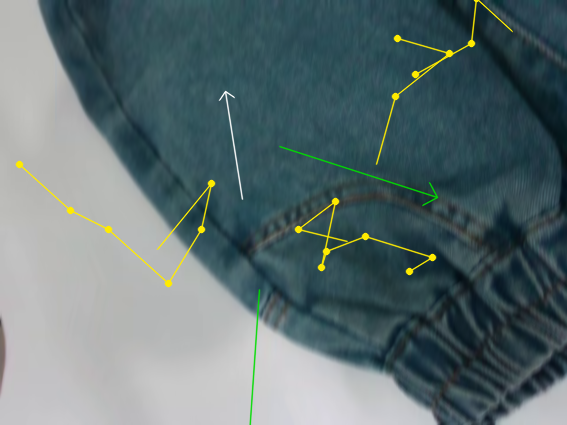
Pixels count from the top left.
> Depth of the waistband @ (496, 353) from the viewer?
Approx. 22.5 cm.
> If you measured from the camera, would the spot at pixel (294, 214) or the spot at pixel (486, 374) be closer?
The spot at pixel (486, 374).
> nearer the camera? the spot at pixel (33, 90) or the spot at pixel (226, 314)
The spot at pixel (226, 314).
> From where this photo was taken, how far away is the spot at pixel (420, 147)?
Approx. 24.7 cm.
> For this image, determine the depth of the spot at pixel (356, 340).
Approx. 24.3 cm.
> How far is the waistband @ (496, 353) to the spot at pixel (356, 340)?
Approx. 5.9 cm.
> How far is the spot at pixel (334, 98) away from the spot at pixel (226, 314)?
Approx. 11.9 cm.
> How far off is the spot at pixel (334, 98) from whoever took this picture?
Approx. 26.2 cm.
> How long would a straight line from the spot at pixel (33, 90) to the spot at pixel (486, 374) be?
Approx. 29.2 cm.
